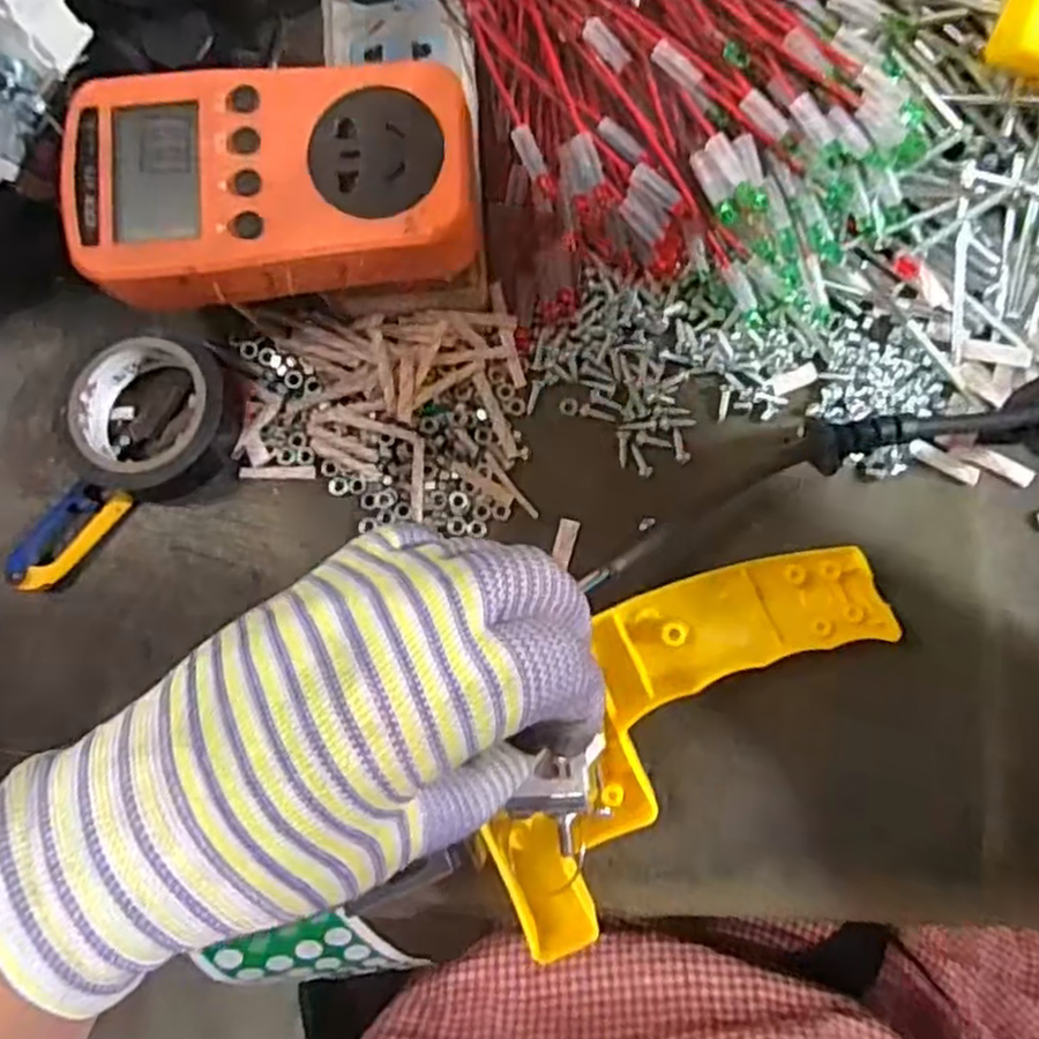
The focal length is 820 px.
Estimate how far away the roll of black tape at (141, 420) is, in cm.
30.3
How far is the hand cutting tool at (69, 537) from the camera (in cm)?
30.8
